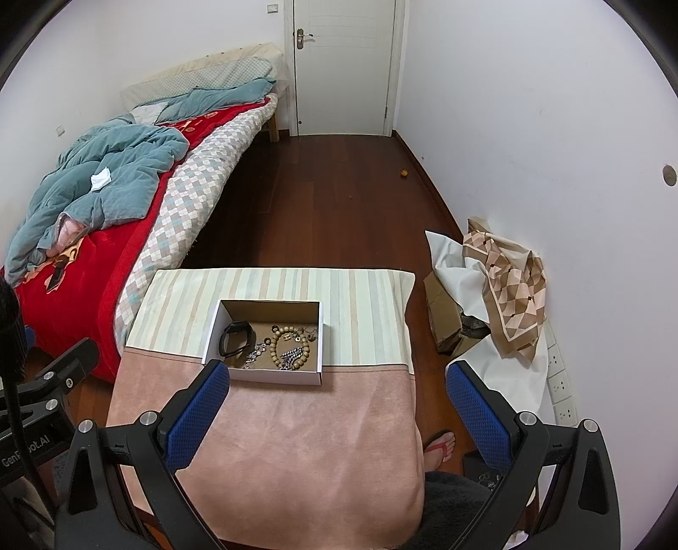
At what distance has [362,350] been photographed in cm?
44.6

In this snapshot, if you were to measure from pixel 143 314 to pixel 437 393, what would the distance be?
90.7 centimetres

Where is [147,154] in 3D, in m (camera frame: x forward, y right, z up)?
(0.686, -0.708, 0.498)

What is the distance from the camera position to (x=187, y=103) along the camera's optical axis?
54.17 inches

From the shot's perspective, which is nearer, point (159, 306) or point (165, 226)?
point (159, 306)

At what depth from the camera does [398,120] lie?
1932 millimetres

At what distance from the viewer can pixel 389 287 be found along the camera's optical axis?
1.734ft

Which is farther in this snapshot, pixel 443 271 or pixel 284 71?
pixel 284 71

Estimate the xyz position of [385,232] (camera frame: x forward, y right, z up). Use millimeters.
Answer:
(1303, 247, 282)

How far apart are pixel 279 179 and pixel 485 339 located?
151.4 cm

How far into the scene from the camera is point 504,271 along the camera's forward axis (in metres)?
0.750

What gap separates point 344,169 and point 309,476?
1.764 metres

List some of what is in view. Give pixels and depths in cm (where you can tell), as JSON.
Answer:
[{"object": "closed door", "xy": [345, 63], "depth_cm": 155.1}, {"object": "wooden bead bracelet", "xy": [275, 340]}, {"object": "black band", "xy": [235, 337]}, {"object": "patterned scarf", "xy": [504, 287], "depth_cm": 72.4}, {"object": "shallow white box", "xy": [263, 376], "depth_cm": 37.0}, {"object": "small table", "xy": [297, 444], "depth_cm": 34.6}]

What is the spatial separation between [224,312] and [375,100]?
2261 millimetres

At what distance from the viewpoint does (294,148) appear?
6.311ft

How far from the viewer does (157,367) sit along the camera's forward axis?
0.400 meters

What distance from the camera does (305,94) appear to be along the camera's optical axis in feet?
5.797
